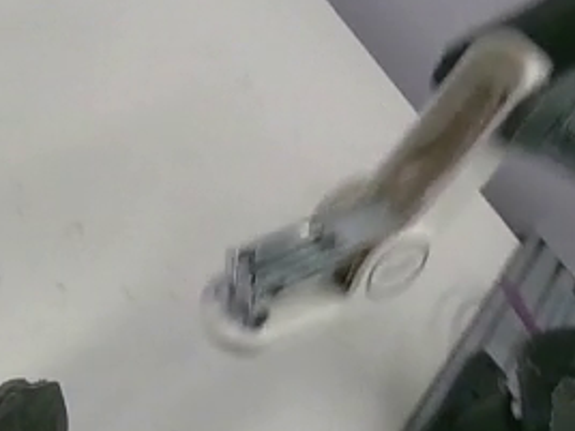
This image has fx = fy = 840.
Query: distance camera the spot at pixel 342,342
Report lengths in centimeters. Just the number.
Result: 57.4
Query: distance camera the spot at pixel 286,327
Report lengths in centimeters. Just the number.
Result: 24.5
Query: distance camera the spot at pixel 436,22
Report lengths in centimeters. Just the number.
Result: 79.0
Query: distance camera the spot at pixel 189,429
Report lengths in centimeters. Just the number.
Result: 46.1
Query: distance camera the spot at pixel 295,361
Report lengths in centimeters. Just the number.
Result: 53.7
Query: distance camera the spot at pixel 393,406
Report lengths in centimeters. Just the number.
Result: 57.4
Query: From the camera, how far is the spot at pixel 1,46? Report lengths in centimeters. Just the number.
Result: 51.9
